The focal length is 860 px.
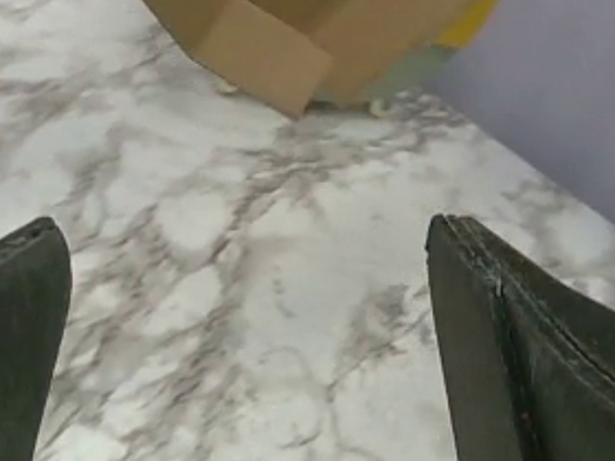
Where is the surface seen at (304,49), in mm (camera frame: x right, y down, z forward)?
(-1, -64, 300)

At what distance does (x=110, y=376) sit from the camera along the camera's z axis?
17.10 inches

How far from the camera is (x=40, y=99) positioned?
567mm

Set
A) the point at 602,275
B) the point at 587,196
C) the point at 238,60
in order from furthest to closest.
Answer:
the point at 587,196 → the point at 602,275 → the point at 238,60

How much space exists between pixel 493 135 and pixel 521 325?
0.820 meters

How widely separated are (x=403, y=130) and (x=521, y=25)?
0.181 m

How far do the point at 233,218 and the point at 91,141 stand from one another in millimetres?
106

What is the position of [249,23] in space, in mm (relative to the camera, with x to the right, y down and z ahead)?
(-20, -71, 290)

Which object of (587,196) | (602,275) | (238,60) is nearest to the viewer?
(238,60)

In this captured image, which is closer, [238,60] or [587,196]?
[238,60]

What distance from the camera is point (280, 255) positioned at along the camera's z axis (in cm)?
56.4

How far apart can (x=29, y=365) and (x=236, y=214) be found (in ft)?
1.469

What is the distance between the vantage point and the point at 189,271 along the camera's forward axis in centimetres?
51.5

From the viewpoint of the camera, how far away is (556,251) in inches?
28.78

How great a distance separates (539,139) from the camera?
2.858 ft

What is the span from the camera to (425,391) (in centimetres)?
53.0

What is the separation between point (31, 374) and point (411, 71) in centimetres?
62.0

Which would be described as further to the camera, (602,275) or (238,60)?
(602,275)

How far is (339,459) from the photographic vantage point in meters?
0.464

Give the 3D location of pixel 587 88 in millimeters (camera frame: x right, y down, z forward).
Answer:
(271, -138, 828)

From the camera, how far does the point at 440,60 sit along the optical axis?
72.0 centimetres

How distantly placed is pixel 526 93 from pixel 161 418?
565 mm
